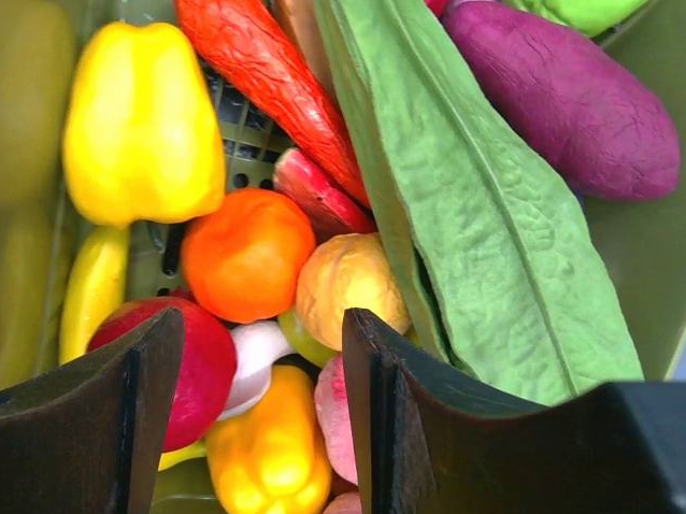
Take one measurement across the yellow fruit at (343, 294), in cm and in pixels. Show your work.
Real size: about 4.9 cm
Edge pixels: (296, 312), (393, 275)
Apparent size = sqrt((393 - 296)^2 + (312 - 275)^2) = 104 px
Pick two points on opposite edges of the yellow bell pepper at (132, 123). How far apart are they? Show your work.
Real size: about 6.2 cm
Edge pixels: (66, 127), (215, 118)
Apparent size = sqrt((215 - 66)^2 + (127 - 118)^2) = 149 px
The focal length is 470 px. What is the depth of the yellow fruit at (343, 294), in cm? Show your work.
Distance from the camera = focal length * real size / apparent size = 470 * 4.9 / 104 = 22.1 cm
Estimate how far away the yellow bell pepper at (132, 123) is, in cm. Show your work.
Distance from the camera = focal length * real size / apparent size = 470 * 6.2 / 149 = 19.6 cm
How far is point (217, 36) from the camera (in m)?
0.204
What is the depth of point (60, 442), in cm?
6.5
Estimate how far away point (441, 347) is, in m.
0.174
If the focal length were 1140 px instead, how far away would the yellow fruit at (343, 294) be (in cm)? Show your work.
Distance from the camera = focal length * real size / apparent size = 1140 * 4.9 / 104 = 53.7 cm
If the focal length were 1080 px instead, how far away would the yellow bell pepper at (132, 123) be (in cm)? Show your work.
Distance from the camera = focal length * real size / apparent size = 1080 * 6.2 / 149 = 44.9 cm
